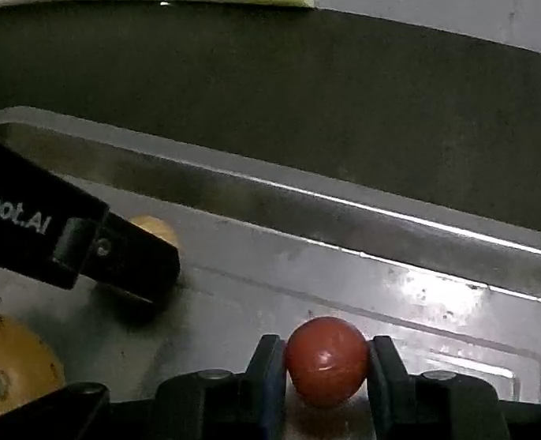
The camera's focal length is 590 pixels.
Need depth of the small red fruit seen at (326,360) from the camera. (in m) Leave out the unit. 0.123
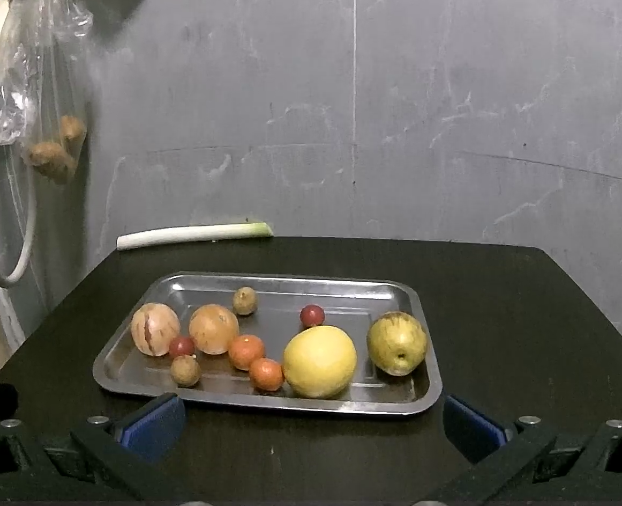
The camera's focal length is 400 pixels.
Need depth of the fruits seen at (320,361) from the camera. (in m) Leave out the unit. 0.277
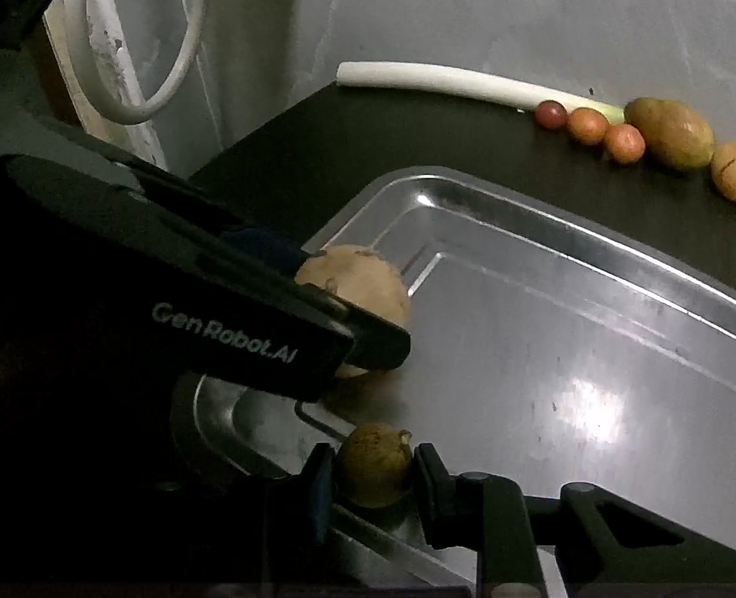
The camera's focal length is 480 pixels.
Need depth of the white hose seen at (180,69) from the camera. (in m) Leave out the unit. 0.430
